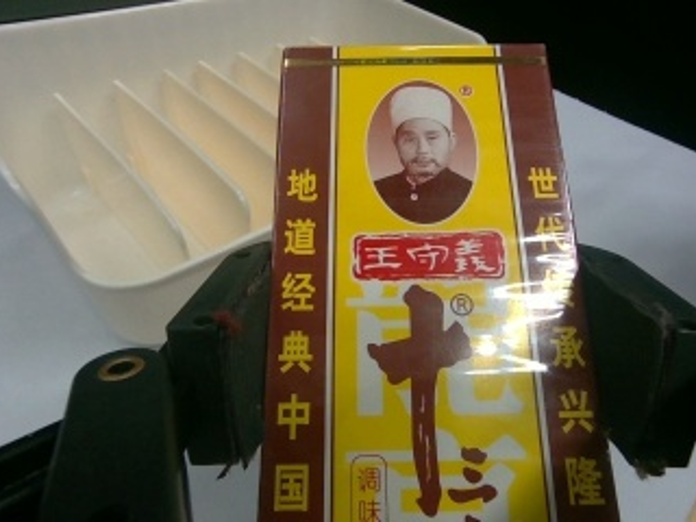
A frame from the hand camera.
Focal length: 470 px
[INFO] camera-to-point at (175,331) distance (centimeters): 6
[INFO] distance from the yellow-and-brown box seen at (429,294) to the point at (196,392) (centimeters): 4
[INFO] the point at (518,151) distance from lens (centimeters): 9
